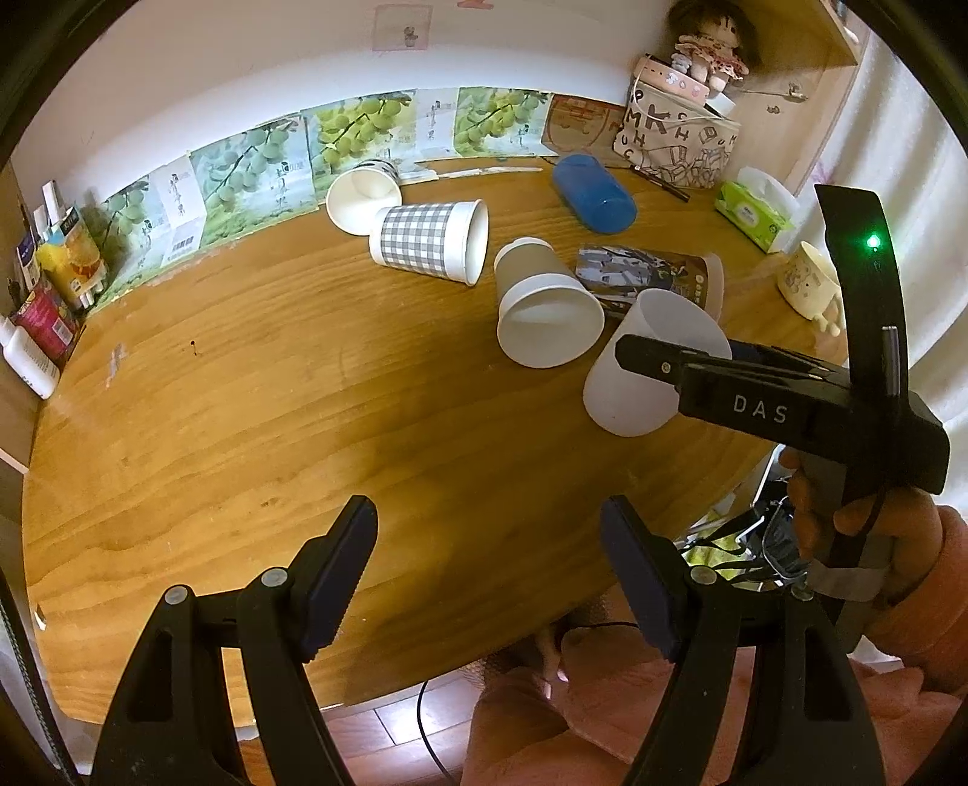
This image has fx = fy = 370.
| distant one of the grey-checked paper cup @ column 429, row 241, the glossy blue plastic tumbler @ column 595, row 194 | glossy blue plastic tumbler |
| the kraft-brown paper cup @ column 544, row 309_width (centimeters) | 6.2 |
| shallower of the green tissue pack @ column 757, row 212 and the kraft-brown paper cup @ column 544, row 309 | kraft-brown paper cup |
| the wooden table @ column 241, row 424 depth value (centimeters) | 21.3 |
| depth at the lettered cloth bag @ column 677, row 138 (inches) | 16.2 |
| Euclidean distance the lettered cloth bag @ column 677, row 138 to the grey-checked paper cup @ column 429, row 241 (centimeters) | 48.3 |
